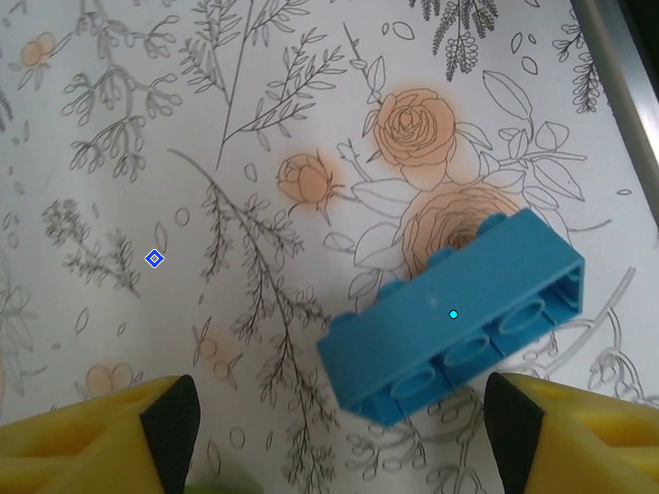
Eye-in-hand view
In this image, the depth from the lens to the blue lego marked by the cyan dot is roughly 91 mm.
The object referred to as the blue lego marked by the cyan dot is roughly 63 mm long.
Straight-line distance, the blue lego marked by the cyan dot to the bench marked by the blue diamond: 109 mm.
